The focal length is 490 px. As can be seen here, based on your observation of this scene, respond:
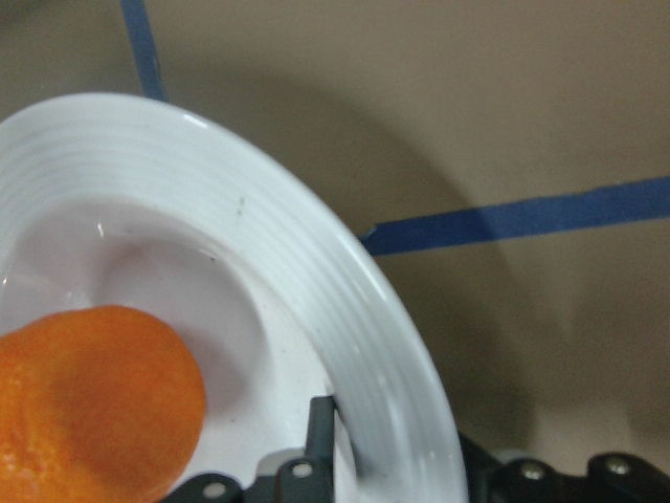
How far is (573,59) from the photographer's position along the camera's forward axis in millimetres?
120

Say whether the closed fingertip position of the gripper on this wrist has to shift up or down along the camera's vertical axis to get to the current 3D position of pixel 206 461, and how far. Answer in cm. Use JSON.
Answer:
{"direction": "down", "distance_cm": 2.3}

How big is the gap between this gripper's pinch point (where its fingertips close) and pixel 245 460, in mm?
54

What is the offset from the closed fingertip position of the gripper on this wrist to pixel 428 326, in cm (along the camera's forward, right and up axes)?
(-0.8, 1.7, 3.4)

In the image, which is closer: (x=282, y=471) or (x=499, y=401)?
(x=282, y=471)

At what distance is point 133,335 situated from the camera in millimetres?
152

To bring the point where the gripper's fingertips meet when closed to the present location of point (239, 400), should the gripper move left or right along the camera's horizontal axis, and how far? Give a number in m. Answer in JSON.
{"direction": "left", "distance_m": 0.047}

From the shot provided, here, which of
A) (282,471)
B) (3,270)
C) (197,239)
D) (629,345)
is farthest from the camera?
(3,270)

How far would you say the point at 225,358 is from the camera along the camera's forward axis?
0.17 metres

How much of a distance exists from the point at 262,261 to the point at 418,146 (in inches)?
2.19

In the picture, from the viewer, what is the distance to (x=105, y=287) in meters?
0.18

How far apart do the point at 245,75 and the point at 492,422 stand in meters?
0.14

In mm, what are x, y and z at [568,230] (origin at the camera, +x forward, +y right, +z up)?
(130, 62, 6)

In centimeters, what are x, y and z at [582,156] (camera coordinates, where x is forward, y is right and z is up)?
(12.4, 6.3, 2.4)

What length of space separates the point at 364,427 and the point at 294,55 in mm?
110

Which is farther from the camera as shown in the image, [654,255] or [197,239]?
[197,239]

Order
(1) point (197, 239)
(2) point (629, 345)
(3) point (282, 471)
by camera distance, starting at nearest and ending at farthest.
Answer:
(3) point (282, 471) < (2) point (629, 345) < (1) point (197, 239)

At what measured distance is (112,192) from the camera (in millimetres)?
145

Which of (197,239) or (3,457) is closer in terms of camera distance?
(3,457)

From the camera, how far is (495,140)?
132 mm

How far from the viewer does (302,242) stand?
0.12 meters

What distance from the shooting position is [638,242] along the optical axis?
0.407 ft

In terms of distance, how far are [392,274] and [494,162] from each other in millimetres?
45

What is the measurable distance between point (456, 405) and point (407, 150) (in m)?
0.08

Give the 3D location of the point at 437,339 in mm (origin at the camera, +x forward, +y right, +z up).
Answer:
(152, 31, -27)

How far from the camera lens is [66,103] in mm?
138

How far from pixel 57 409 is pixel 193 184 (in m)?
0.07
